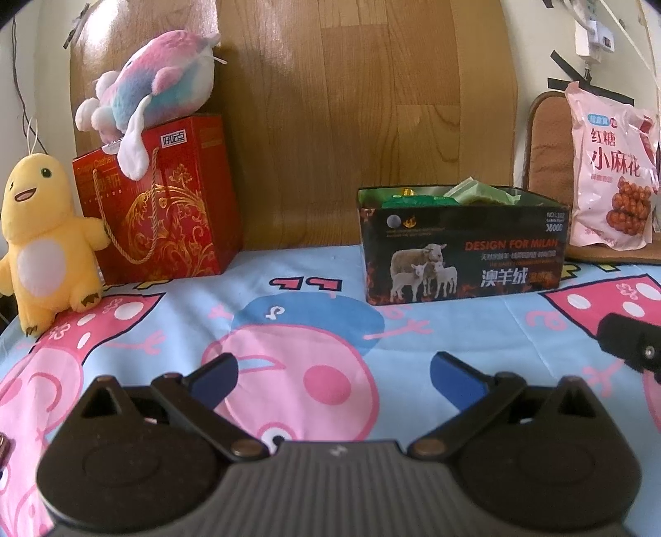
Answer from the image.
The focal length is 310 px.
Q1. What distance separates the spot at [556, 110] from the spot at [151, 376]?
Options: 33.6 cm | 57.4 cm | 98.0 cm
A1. 57.4 cm

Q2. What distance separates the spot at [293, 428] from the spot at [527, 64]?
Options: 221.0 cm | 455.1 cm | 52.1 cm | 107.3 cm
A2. 52.1 cm

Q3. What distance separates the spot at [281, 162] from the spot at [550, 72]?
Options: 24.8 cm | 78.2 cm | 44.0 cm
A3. 44.0 cm

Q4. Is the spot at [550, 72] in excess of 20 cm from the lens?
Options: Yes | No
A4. Yes

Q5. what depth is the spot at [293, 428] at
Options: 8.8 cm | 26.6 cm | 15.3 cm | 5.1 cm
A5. 15.3 cm

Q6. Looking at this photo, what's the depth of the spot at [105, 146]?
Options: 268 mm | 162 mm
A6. 268 mm

